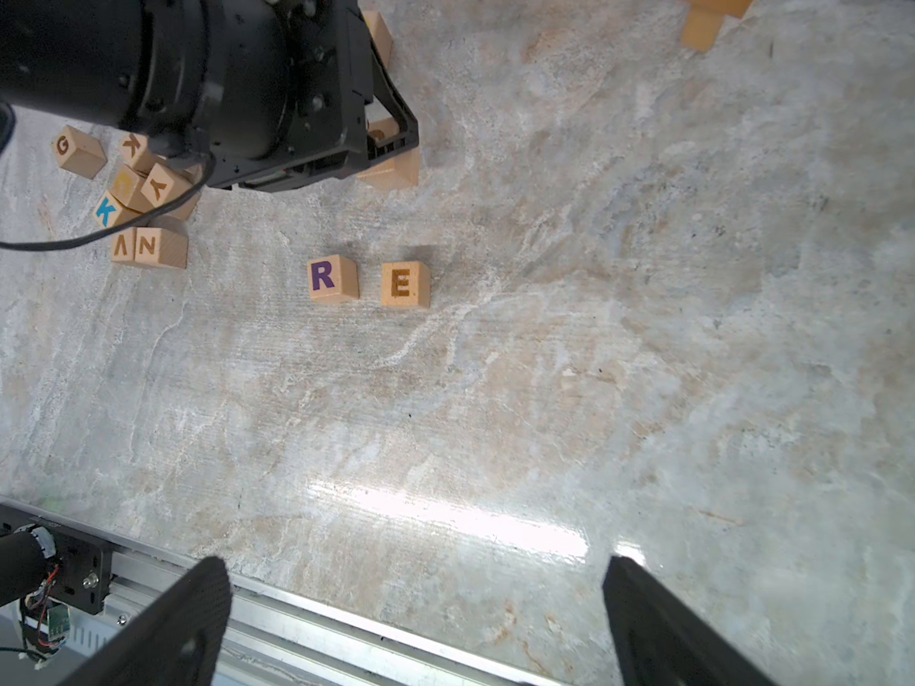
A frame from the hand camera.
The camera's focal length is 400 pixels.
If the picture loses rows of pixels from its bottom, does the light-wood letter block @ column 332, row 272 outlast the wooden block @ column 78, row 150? no
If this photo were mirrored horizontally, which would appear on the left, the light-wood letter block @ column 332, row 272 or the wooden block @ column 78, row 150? the light-wood letter block
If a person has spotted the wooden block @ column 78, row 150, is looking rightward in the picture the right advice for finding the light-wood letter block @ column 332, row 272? yes
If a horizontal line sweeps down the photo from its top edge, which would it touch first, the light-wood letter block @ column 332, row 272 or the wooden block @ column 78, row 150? the wooden block
